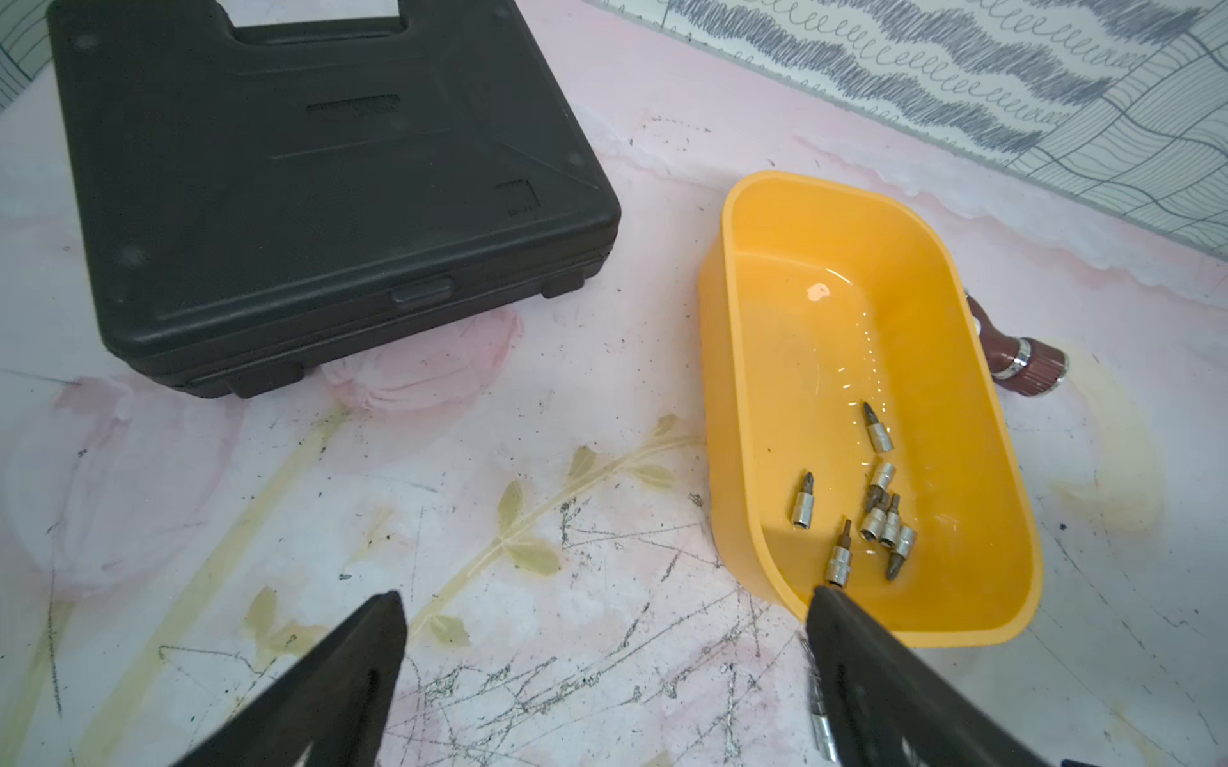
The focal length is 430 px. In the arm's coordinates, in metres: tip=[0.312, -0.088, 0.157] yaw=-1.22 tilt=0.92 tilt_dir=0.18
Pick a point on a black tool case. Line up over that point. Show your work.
Black tool case: at (347, 182)
Spot straight below the gripper: (545, 600)
Gap right in the picture: about -0.109 m
Gap up in the picture: about 0.165 m
Picture right, in the arm's axes = (cos(yaw), sin(yaw)) = (cos(-1.22), sin(-1.22)) = (0.344, -0.939)
Picture up, in the arm's axes = (-sin(yaw), cos(yaw)) = (0.939, 0.344)
Move = gap right * picture right + gap up * picture up = -0.109 * (0.344, -0.939) + 0.165 * (0.939, 0.344) = (0.117, 0.159) m
Target = tip + move = (0.312, -0.088) + (0.117, 0.159) = (0.429, 0.071) m
Length of the move = sqrt(0.117^2 + 0.159^2) = 0.197 m
Already lined up (within 0.02 m)? 0.197 >= 0.02, so no
